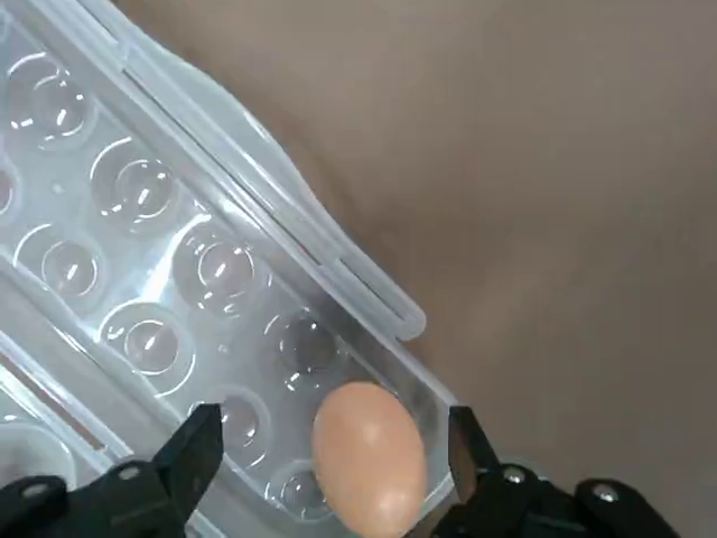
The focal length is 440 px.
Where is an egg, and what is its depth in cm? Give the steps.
Position in the image: (370, 454)
Endpoints: (314, 460), (425, 460)
Apparent span = 425 - 314 = 111 px
Actual span: about 4.2 cm
Depth = focal length * actual span / apparent span = 440 * 4.2 / 111 = 16.6 cm
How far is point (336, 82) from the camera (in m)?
0.18
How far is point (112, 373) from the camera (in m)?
0.19
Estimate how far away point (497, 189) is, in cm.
18.3
